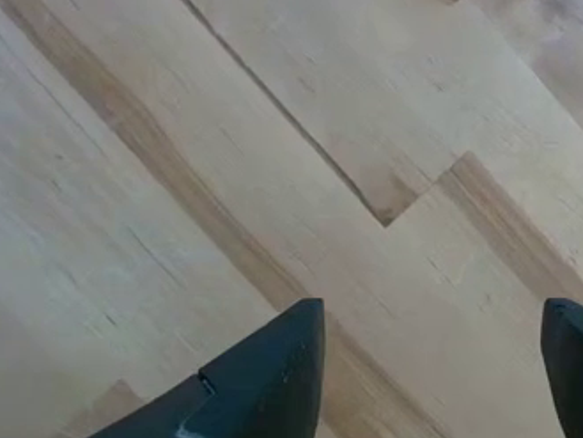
Q1. Quick one: depth of point column 52, row 321?
A1. The estimated depth of point column 52, row 321 from the camera is 16.9cm.

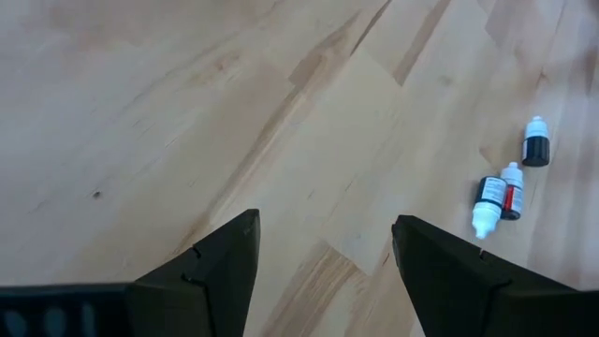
Q2. Quick one: depth of point column 339, row 188?
A2. The estimated depth of point column 339, row 188 from the camera is 18.2cm.

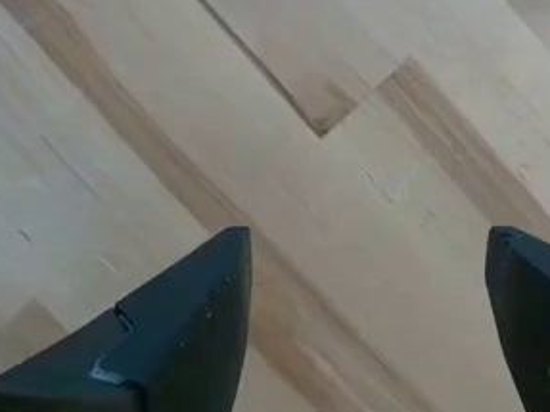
Q3. Quick one: depth of point column 117, row 238?
A3. The estimated depth of point column 117, row 238 from the camera is 17.3cm.

